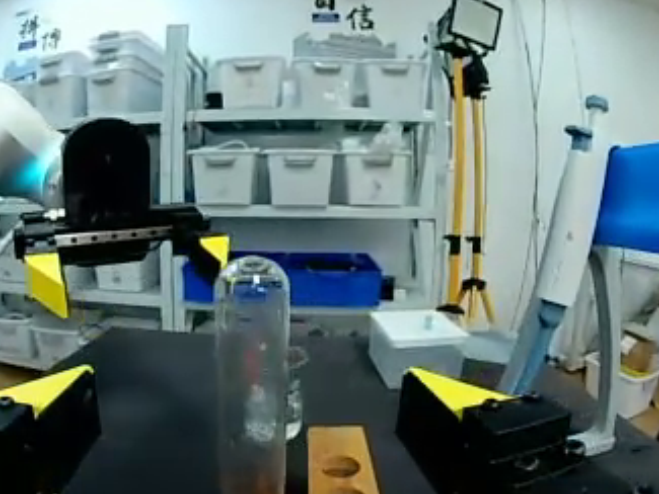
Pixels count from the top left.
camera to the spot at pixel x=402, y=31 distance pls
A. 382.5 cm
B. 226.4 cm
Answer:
B
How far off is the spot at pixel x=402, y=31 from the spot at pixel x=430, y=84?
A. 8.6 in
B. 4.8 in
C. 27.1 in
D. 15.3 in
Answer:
C
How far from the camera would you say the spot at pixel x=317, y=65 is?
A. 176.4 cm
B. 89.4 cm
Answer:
A
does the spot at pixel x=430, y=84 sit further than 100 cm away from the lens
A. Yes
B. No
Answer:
A
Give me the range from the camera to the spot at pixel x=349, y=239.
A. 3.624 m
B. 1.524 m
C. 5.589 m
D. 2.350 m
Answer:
D
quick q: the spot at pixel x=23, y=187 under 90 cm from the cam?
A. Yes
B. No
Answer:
A
